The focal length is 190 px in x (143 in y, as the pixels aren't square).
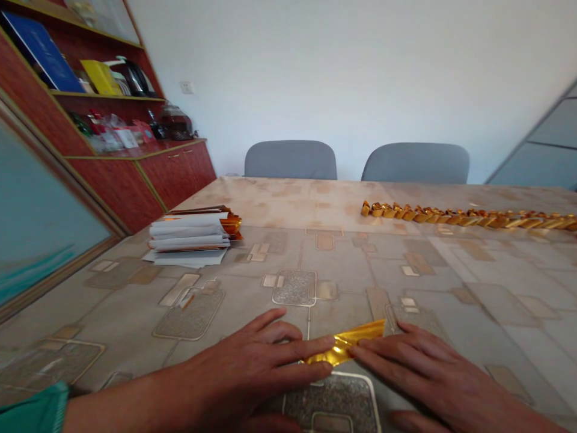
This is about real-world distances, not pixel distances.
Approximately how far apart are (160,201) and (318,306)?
1.306m

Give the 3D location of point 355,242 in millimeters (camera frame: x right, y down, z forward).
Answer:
(146, 73, 403)

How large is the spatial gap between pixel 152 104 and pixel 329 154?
154.4 cm

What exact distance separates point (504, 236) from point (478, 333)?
34.4cm

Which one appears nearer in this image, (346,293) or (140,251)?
(346,293)

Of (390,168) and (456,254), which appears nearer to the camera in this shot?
(456,254)

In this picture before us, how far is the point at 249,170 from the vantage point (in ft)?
2.701

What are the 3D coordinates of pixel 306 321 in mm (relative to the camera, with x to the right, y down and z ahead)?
(25, 187, 258)

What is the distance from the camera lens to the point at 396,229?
44.7 cm

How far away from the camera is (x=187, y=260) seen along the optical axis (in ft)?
1.181

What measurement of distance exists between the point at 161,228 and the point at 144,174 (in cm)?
103.1

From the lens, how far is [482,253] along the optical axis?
1.194 ft

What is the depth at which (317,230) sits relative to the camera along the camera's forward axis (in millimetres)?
445

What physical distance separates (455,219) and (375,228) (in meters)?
0.201

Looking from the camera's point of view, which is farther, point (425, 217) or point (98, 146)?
point (98, 146)

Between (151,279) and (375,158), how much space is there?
2.802ft

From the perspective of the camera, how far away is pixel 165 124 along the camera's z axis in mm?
1474

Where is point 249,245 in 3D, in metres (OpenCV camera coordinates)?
(-0.080, 0.079, 0.400)

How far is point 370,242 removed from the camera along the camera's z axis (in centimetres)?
40.4

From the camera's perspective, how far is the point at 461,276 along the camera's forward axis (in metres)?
0.317

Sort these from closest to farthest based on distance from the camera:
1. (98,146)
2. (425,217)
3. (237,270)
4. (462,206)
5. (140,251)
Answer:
(237,270)
(140,251)
(425,217)
(462,206)
(98,146)

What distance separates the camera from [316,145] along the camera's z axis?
803 millimetres

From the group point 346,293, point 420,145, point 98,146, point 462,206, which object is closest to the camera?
point 346,293
